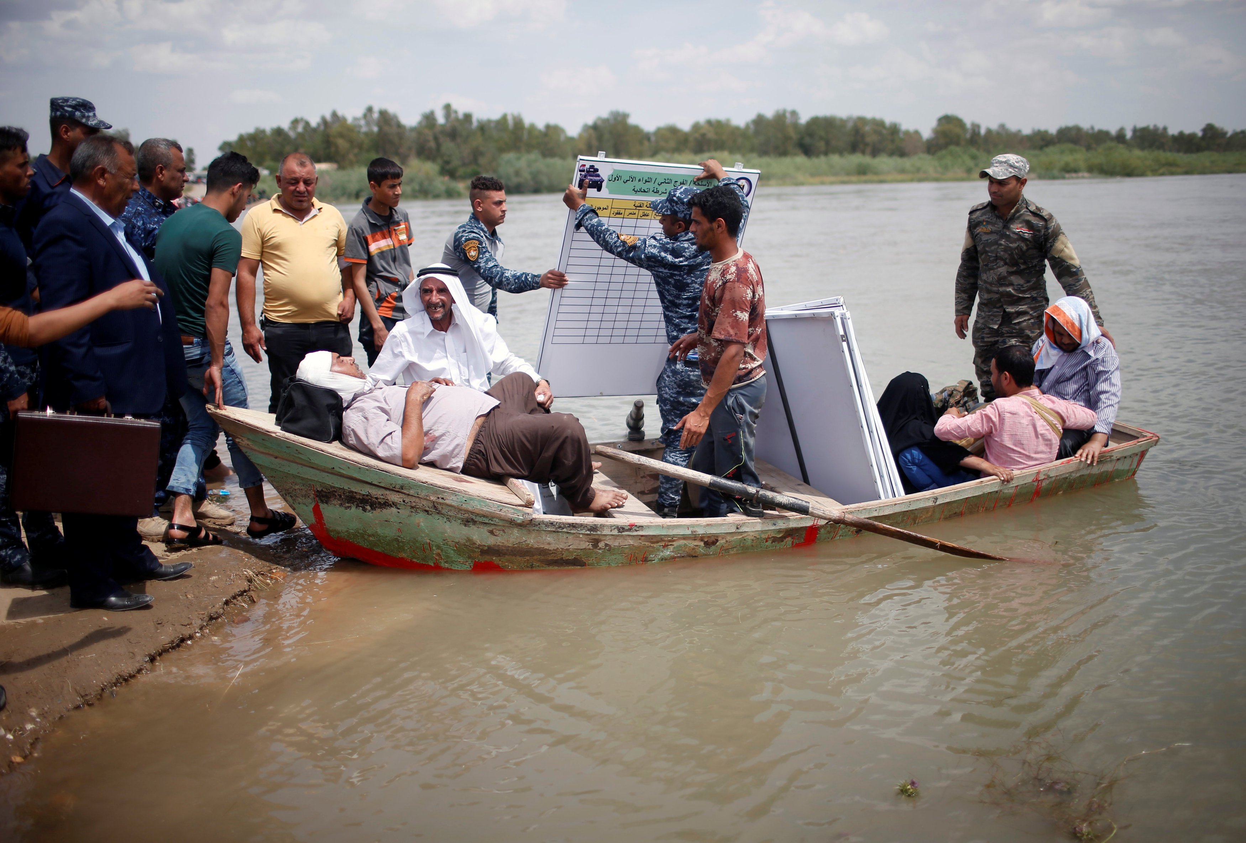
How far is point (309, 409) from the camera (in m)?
3.787
